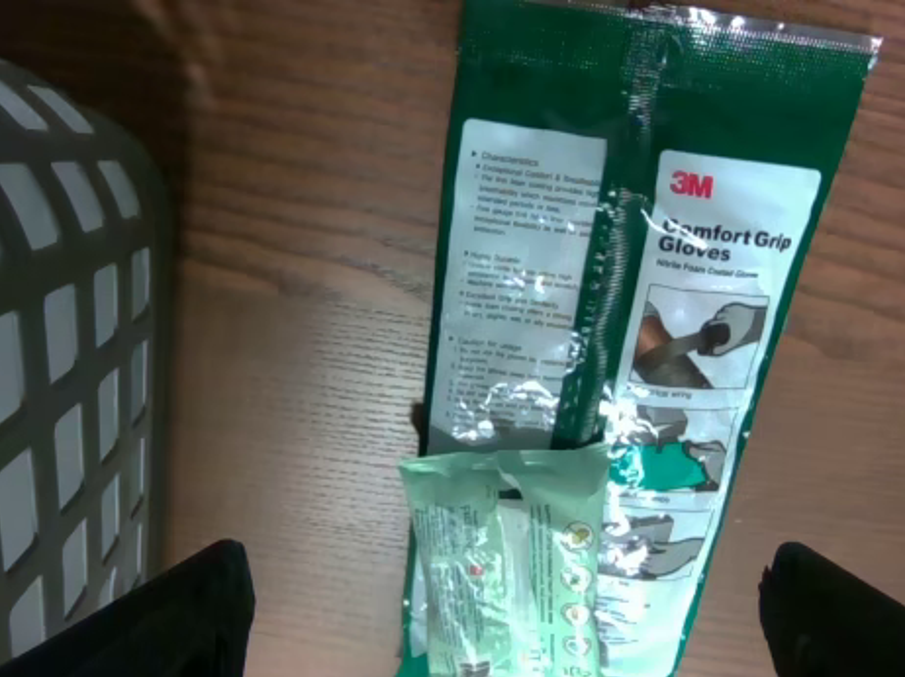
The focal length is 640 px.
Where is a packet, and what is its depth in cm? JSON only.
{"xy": [651, 120], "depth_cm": 22.1}
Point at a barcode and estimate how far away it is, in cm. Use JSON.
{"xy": [473, 672], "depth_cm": 27.5}
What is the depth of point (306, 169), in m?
0.233
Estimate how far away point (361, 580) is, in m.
0.300
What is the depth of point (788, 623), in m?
0.087
